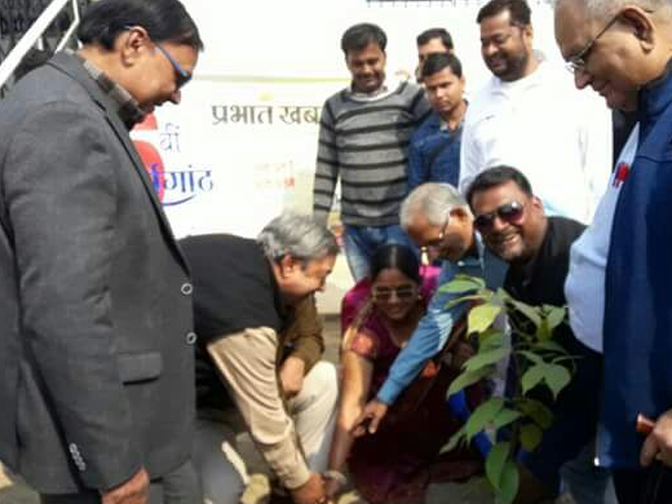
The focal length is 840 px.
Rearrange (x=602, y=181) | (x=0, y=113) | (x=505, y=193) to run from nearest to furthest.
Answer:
(x=0, y=113)
(x=505, y=193)
(x=602, y=181)

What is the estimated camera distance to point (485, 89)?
340cm

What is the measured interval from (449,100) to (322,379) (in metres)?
1.39

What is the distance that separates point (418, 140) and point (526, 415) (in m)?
1.86

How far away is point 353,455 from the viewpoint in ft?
11.3

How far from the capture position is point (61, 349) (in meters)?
1.66

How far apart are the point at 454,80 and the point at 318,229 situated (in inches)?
53.3

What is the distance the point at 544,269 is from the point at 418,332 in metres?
0.61

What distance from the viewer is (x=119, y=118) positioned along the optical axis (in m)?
1.87

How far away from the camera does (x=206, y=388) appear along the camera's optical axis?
2.89 meters

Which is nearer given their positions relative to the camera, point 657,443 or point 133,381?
point 657,443

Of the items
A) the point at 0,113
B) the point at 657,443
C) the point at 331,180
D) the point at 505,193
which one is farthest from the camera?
the point at 331,180

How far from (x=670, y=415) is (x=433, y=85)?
2.49 metres

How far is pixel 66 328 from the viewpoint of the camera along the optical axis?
5.43ft

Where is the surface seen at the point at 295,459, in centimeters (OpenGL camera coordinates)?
(-13, -68, -276)

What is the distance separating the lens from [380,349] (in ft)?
10.8

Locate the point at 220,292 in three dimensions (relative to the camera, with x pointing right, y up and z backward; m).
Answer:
(-0.36, -0.13, -2.63)

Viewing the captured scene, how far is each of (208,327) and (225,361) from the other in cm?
13

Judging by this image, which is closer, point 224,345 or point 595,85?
point 595,85

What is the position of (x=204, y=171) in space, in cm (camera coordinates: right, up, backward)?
(-77, 48, -498)

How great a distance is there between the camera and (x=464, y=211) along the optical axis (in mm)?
2912

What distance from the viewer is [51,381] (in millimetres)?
1693

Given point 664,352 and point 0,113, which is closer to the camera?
point 664,352
